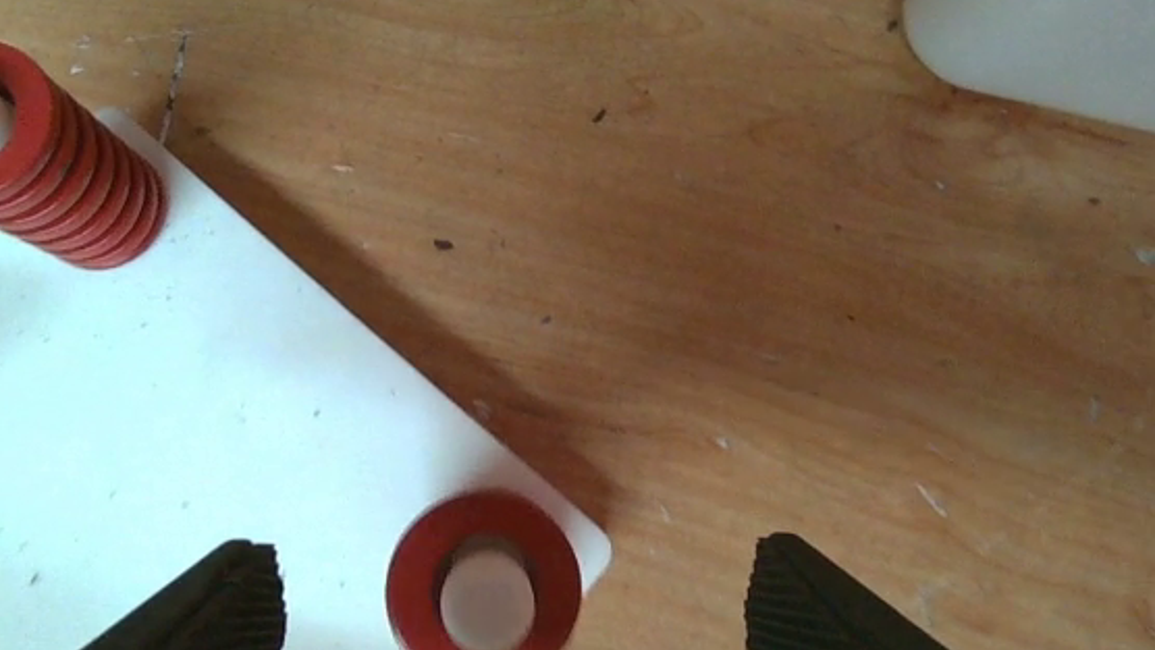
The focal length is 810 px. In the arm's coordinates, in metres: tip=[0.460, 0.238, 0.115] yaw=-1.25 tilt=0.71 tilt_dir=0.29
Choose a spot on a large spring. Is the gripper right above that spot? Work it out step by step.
Large spring: pixel (485, 592)
Spot straight below the gripper: (514, 559)
Gap right in the image ≈ -0.005 m
Gap up in the image ≈ -0.005 m
Image right, in the arm's axes = (cos(yaw), sin(yaw)) = (cos(-1.25), sin(-1.25)) = (0.315, -0.949)
Image up, in the arm's axes = (-sin(yaw), cos(yaw)) = (0.949, 0.315)
Move = gap right × image right + gap up × image up = -0.005 × (0.315, -0.949) + (-0.005) × (0.949, 0.315) = (-0.006, 0.003) m
New position = tip + move = (0.460, 0.238) + (-0.006, 0.003) = (0.454, 0.241) m
Length of the move = √((-0.006)² + 0.003²) = 0.007 m
Lined up (within 0.02 m)? 0.007 < 0.02, so yes
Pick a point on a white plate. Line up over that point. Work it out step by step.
White plate: pixel (160, 468)
Spot straight below the gripper: (514, 559)
Gap right in the image ≈ -0.077 m
Gap up in the image ≈ 0.014 m
Image right, in the arm's axes = (cos(yaw), sin(yaw)) = (cos(-1.25), sin(-1.25)) = (0.315, -0.949)
Image up, in the arm's axes = (-sin(yaw), cos(yaw)) = (0.949, 0.315)
Move = gap right × image right + gap up × image up = -0.077 × (0.315, -0.949) + 0.014 × (0.949, 0.315) = (-0.011, 0.077) m
New position = tip + move = (0.460, 0.238) + (-0.011, 0.077) = (0.449, 0.315) m
Length of the move = √((-0.011)² + 0.077²) = 0.078 m
Already lined up (within 0.02 m)? 0.078 ≥ 0.02, so no
